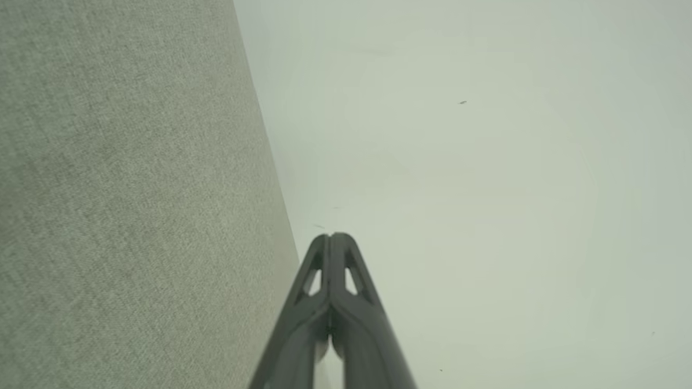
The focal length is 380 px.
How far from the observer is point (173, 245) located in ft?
0.764

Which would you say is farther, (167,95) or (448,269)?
(448,269)

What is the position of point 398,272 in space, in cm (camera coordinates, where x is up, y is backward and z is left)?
(-14.2, -68.0, -9.7)

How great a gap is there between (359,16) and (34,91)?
0.453m

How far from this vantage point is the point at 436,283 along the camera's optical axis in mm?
688

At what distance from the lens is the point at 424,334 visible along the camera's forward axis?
28.82 inches

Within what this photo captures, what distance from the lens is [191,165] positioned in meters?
0.278

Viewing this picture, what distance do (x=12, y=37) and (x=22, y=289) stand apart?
0.329ft

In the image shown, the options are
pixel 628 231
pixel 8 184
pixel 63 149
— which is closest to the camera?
pixel 8 184

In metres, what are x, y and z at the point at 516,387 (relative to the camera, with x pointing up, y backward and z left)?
(-0.415, -0.783, -0.370)

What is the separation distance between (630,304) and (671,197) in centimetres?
22.0

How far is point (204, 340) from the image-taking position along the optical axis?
0.247 metres

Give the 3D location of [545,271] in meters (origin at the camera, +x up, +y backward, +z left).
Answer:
(-0.138, -0.674, -0.357)

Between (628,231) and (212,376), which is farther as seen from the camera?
(628,231)

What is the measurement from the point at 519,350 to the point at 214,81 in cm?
74.4

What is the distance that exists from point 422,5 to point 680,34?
329 mm

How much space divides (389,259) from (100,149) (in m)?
0.545

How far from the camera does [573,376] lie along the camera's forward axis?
0.768 m

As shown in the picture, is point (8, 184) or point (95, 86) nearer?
point (8, 184)

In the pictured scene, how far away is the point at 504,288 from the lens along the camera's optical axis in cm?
68.9

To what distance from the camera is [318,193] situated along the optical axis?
625mm

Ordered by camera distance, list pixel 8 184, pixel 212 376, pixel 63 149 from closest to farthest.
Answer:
pixel 8 184 → pixel 63 149 → pixel 212 376

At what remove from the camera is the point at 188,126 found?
0.933ft
